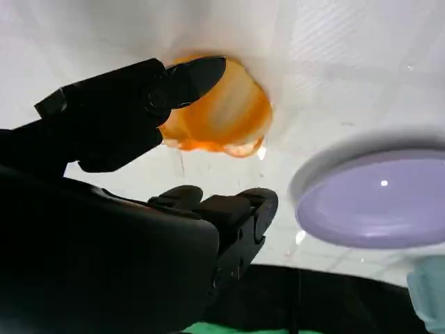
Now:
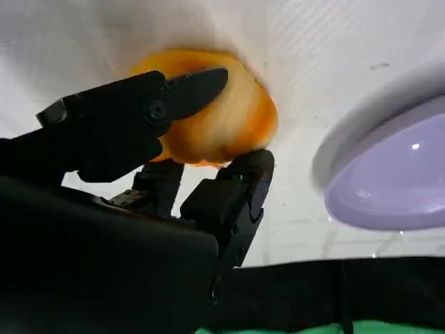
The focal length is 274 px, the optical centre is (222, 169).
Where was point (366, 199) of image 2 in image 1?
[326, 216]
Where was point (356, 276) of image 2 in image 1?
[309, 290]
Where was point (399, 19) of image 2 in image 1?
[361, 100]
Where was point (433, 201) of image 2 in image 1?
[375, 227]
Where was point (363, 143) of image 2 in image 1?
[329, 173]
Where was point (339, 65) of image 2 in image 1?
[321, 118]
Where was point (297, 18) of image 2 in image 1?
[299, 85]
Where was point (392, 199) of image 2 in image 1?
[345, 220]
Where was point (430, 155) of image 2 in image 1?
[376, 191]
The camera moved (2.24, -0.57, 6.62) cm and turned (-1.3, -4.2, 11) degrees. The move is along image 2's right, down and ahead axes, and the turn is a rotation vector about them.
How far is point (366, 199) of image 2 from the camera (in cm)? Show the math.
Match in image 1: (326, 216)
Lens distortion: small
Without the rotation = (326, 216) rotated by (1.3, 4.2, -11) degrees = (356, 188)
Parallax in y = 188 - 199 = -11 px
Pixels from centre = 188 - 169 = 19 px
Depth = (focal length * move down - pixels from centre * move ahead) / parallax = (274 * (-0.57) - 19 * 6.62) / (-11) = (-156.18 - 125.78) / (-11) = -281.96 / (-11) = 25.6 cm
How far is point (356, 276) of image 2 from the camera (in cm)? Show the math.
Match in image 1: (309, 290)
Lens distortion: small
Without the rotation = (309, 290) rotated by (1.3, 4.2, -11) degrees = (352, 265)
Parallax in y = 265 - 276 = -11 px
Pixels from centre = 265 - 169 = 96 px
Depth = (focal length * move down - pixels from centre * move ahead) / parallax = (274 * (-0.57) - 96 * 6.62) / (-11) = (-156.18 - 635.52) / (-11) = -791.7 / (-11) = 72.0 cm
